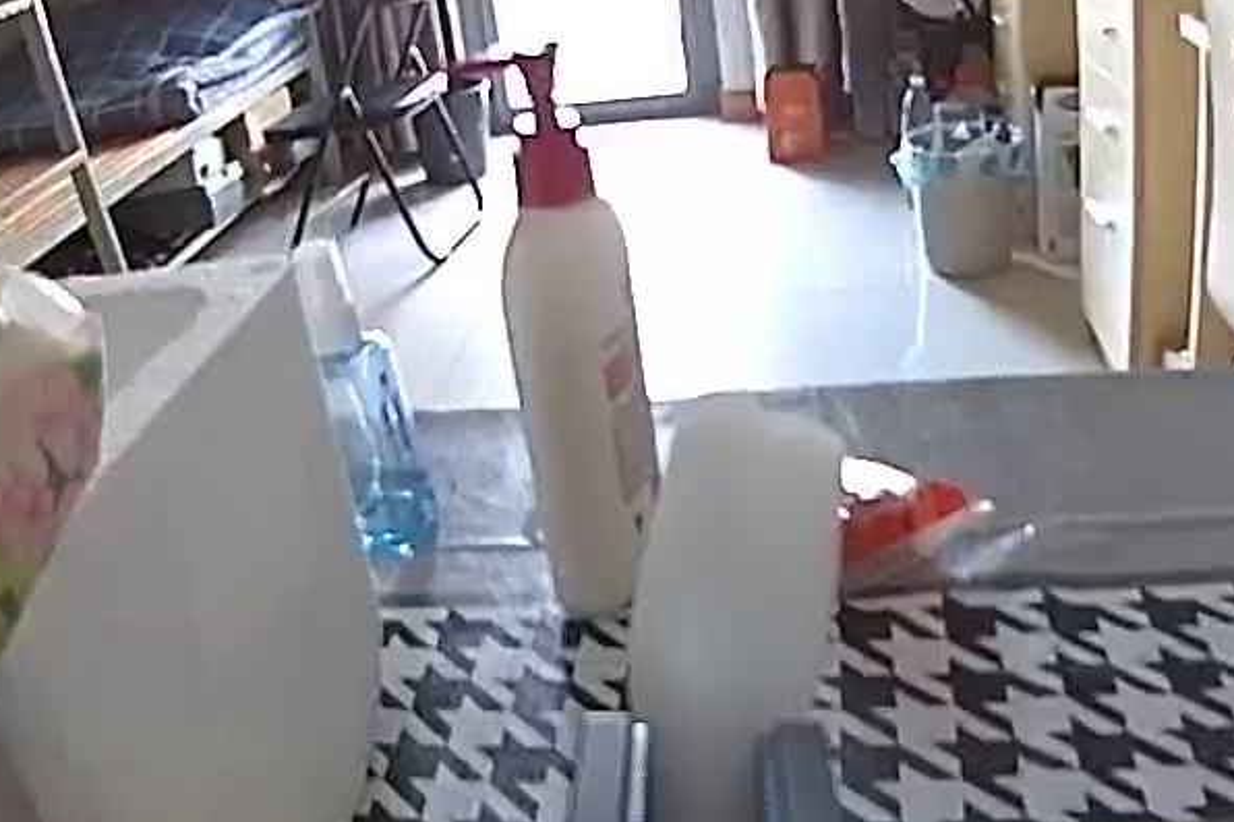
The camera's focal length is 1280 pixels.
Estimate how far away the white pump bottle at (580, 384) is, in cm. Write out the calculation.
True span: about 19.6 cm
Endpoints: (531, 57), (617, 622)
Span in the image = sqrt((617 - 531)^2 + (622 - 57)^2) = 572 px
Depth = focal length * true span / span in the image = 1280 * 19.6 / 572 = 43.9 cm
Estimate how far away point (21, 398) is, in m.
0.15
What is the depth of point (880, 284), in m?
2.63
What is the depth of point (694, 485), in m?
0.15
